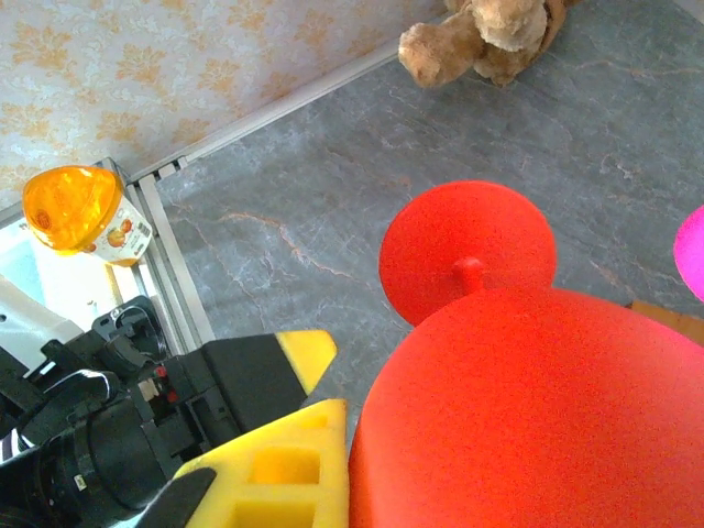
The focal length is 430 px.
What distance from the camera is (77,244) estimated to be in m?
0.414

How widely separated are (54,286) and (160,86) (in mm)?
274

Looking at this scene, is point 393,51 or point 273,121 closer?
point 273,121

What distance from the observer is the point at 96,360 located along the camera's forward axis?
32.6 centimetres

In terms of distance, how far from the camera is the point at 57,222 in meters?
0.418

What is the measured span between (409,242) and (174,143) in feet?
1.756

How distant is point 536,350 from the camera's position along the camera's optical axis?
0.068 meters

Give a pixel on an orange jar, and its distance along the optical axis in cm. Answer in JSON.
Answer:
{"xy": [76, 210], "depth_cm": 42.1}

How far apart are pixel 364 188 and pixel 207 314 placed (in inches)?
9.01

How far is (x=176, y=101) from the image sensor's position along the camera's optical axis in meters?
0.555

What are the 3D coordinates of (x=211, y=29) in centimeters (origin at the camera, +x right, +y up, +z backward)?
(-17.0, 27.1, -50.1)

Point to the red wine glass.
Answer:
(517,418)

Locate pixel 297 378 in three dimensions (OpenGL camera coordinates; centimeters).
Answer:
(-2.9, -5.8, -21.0)

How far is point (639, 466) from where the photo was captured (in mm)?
52

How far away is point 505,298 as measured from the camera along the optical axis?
80mm

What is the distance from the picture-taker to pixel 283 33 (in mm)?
552

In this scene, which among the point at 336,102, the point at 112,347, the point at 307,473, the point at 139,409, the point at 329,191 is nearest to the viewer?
the point at 307,473

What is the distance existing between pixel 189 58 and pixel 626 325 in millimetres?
570

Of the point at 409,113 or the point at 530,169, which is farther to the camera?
the point at 409,113
